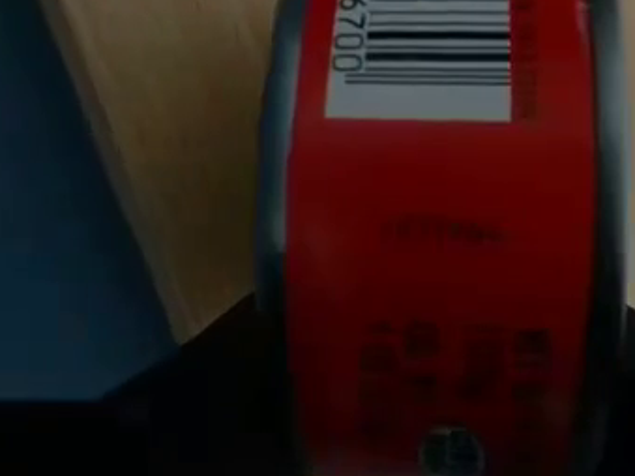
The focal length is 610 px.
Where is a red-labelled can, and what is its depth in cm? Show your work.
Position in the image: (443, 190)
Endpoints: (259, 200), (622, 200)
Size in the image = 622 - 259 = 363 px
Real size ≈ 3.8 cm
Depth = focal length × real size / size in the image = 610 × 3.8 / 363 = 6.4 cm
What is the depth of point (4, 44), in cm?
12.8
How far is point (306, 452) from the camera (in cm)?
7.5
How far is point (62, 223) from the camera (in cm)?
13.6
